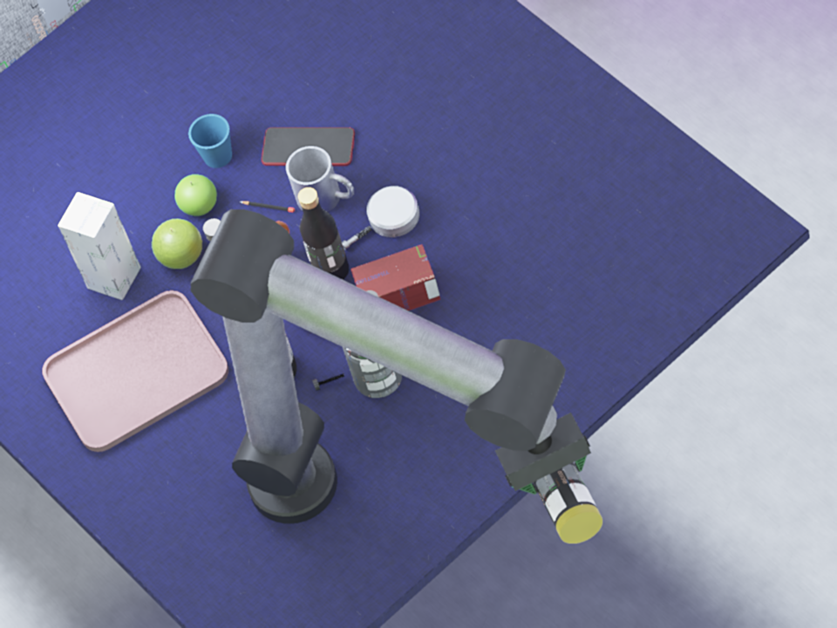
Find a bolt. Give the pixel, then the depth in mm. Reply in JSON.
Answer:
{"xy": [356, 238], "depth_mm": 5026}

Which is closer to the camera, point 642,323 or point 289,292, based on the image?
point 289,292

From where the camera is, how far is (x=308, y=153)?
5.044 m

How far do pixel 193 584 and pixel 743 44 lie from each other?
80.86 inches

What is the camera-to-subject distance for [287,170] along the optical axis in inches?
197.35

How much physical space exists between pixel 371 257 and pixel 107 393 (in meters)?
0.496

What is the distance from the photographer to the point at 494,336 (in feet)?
16.089

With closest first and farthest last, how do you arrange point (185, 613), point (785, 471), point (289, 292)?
1. point (289, 292)
2. point (185, 613)
3. point (785, 471)

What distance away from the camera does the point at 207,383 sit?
4.935 metres

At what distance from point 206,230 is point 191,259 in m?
0.071

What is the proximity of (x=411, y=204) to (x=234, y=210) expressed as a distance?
865 millimetres

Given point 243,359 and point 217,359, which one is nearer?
point 243,359

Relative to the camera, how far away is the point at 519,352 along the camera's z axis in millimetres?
4215

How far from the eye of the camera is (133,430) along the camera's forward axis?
4900mm

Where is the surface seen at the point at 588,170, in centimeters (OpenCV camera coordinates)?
(28.6, -24.2, 504.1)

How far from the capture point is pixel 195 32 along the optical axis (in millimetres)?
5308

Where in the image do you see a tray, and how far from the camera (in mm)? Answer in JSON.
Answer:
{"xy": [135, 371], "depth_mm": 4967}

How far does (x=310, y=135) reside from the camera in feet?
16.895

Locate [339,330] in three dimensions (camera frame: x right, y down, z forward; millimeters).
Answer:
(-110, 23, 4177)
